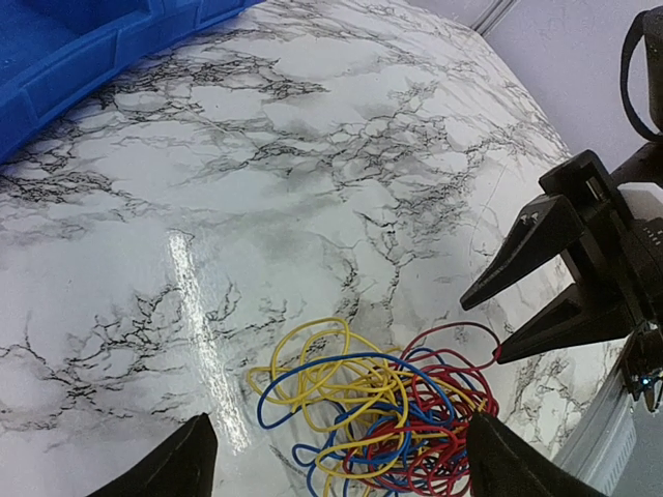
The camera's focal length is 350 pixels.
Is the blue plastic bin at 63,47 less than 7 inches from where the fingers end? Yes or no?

No.

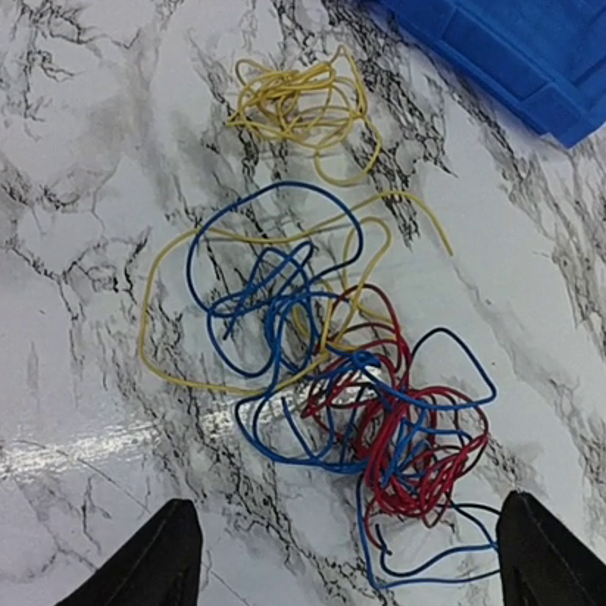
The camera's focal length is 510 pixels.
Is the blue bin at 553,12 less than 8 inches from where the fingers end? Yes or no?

No.

